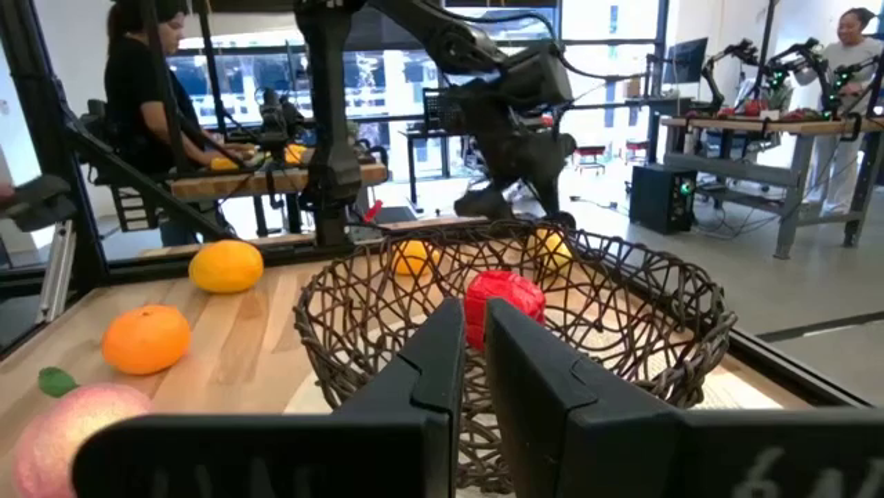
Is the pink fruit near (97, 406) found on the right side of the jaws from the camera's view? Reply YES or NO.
NO

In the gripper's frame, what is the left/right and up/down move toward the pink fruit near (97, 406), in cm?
left 22.9cm, down 13.6cm

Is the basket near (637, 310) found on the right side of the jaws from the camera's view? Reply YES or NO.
YES

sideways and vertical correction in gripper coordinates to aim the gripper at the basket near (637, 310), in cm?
right 19.5cm, down 17.0cm

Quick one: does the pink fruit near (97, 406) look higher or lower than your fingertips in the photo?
lower

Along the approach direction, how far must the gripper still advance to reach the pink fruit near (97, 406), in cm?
13.5cm

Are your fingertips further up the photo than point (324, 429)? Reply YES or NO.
YES

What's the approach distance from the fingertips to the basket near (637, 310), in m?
0.327m

